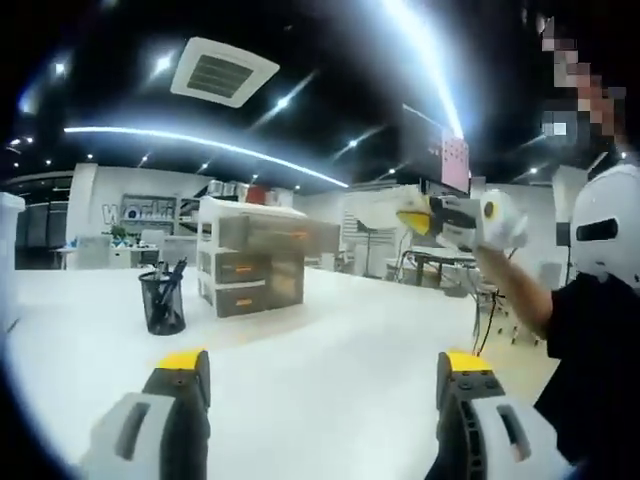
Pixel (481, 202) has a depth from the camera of 23.5 centimeters.
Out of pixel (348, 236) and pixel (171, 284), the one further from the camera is pixel (348, 236).
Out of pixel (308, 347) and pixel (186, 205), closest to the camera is pixel (308, 347).
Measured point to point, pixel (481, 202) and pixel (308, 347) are 34.6 centimeters apart.
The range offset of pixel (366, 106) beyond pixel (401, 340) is 204.2 centimeters.
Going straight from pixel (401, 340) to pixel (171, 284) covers 41.7 centimeters.
